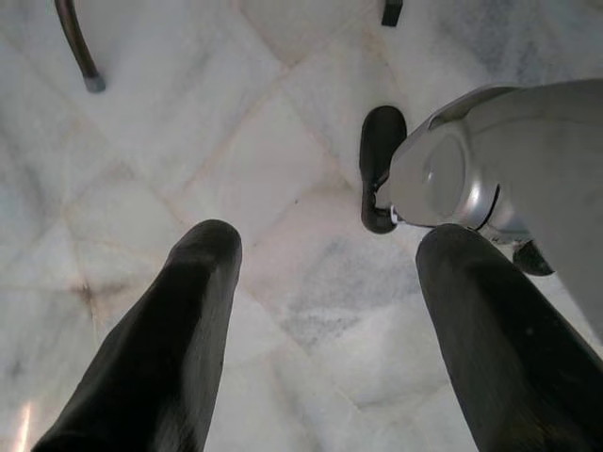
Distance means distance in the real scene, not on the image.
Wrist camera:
distance between the point at (448, 59) and the point at (348, 247): 316 millimeters
more distant: the point at (273, 43) or the point at (447, 145): the point at (273, 43)
d_depth(the point at (283, 370), the point at (448, 59)): 119 millimeters
the point at (273, 43) ↔ the point at (189, 54) distance: 126 millimeters
the point at (271, 156) depth: 591 millimeters
the point at (189, 54) depth from viewpoint: 564 millimeters
sensor-to-point at (348, 247) distance: 612 millimeters
